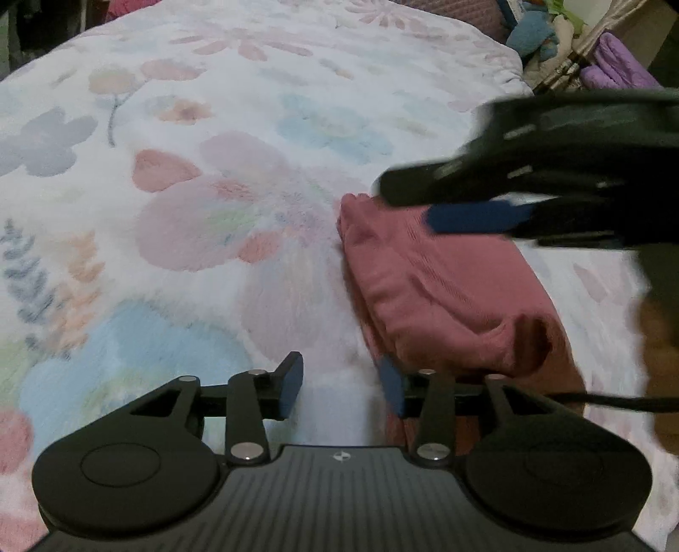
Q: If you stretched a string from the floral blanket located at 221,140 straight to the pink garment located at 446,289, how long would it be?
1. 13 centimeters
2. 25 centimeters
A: 2.
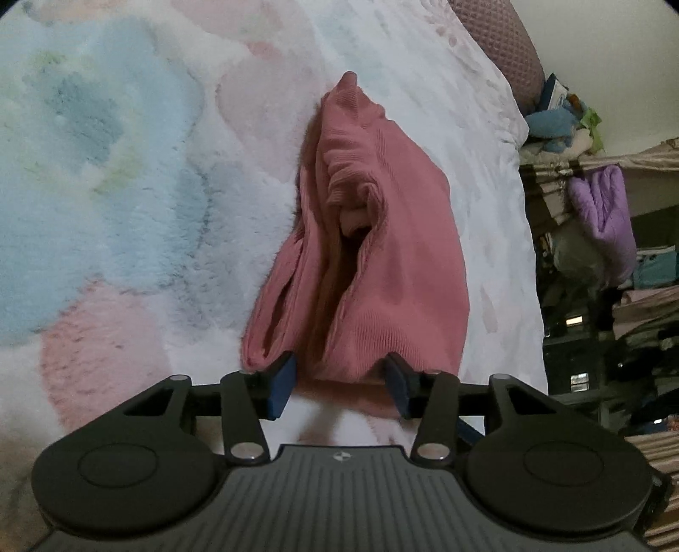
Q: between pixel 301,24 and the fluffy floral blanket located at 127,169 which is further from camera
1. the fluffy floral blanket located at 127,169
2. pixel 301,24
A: 2.
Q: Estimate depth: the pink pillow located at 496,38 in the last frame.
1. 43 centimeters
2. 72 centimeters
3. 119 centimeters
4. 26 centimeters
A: 3.
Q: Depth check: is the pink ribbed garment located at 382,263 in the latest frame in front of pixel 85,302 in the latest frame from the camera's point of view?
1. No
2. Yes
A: 1.
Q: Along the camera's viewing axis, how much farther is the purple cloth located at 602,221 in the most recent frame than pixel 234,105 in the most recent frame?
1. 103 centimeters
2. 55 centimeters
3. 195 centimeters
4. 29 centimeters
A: 1.
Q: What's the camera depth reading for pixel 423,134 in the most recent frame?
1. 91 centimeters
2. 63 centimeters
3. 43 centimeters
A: 3.
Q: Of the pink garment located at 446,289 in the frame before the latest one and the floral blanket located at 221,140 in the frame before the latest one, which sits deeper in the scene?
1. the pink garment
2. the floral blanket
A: 2.
